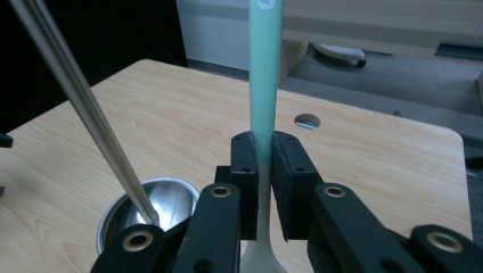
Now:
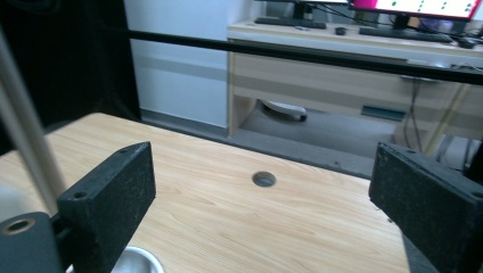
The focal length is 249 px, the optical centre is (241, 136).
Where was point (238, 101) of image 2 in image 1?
[288, 47]
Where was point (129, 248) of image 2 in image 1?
[172, 180]
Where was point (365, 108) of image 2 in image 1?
[441, 47]
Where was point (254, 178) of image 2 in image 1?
[297, 120]
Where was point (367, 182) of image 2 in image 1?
[429, 127]
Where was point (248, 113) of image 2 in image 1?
[299, 60]
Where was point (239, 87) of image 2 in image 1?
[289, 29]
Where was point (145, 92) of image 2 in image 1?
[192, 41]
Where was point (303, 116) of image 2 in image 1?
[361, 61]
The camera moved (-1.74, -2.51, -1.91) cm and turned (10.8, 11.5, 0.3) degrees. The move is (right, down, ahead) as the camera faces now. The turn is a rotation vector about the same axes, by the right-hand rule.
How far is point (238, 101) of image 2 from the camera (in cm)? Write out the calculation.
Same point in image 1: (288, 47)
Lens distortion: small
With the camera's turn undone = (288, 47) rotated by (-10.8, -11.5, -0.3) degrees = (236, 98)
Shift in y = 98 - 101 = -3 px, too small to triangulate
Depth by eye: about 177.2 cm
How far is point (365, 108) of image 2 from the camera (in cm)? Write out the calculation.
Same point in image 1: (441, 47)
Lens distortion: small
With the camera's turn undone = (441, 47) rotated by (-10.8, -11.5, -0.3) degrees = (363, 104)
Shift in y = 104 - 108 = -4 px, too small to triangulate
Depth by eye: about 137.6 cm
